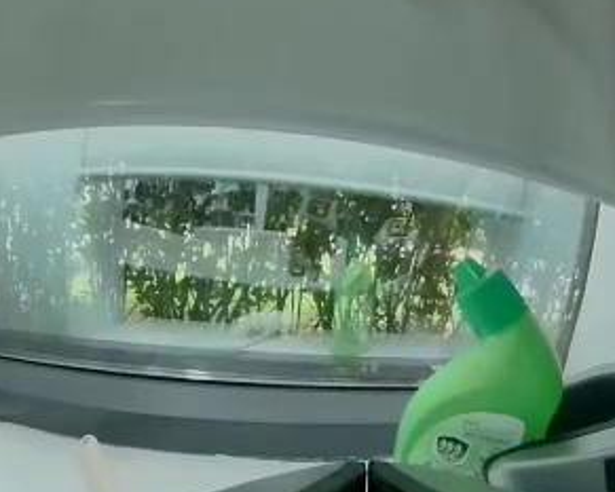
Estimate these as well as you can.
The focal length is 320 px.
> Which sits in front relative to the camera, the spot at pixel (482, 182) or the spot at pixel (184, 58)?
spot at pixel (184, 58)
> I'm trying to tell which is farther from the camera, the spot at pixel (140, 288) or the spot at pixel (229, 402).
spot at pixel (140, 288)
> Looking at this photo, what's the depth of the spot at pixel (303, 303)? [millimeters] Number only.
505
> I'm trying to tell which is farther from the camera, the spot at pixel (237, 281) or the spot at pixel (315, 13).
spot at pixel (237, 281)
